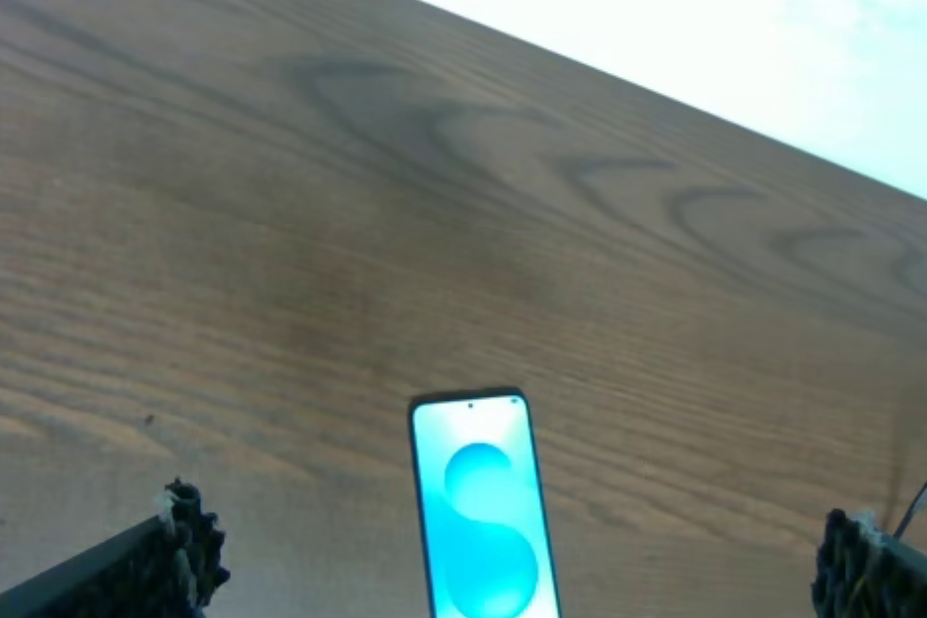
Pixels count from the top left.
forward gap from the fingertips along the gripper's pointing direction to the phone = 21.9cm.
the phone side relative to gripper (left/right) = Left.
